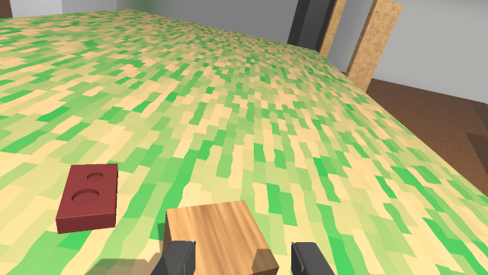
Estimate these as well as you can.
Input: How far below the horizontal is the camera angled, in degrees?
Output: 27 degrees
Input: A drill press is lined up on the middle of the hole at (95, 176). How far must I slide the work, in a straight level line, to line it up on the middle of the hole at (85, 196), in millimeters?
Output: 26 mm
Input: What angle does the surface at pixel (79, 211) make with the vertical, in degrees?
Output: 89 degrees
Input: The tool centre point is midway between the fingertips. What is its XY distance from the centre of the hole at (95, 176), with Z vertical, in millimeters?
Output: 165 mm
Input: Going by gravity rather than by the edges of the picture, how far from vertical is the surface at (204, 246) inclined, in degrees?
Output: 90 degrees
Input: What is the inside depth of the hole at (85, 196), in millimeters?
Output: 4 mm
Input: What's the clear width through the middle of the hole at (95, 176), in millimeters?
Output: 13 mm
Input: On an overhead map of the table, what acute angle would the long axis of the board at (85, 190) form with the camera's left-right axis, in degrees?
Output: 69 degrees
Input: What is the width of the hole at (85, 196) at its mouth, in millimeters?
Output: 19 mm
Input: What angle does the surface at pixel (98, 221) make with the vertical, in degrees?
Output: 0 degrees
